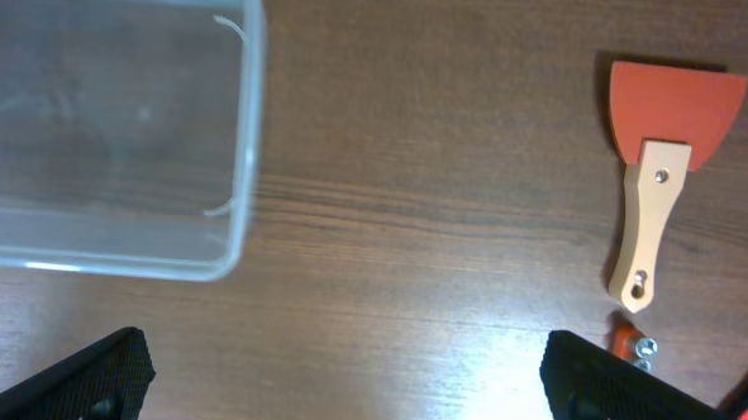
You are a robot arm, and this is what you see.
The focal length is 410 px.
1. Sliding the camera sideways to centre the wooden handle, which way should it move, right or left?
right
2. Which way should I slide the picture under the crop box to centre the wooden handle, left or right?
left
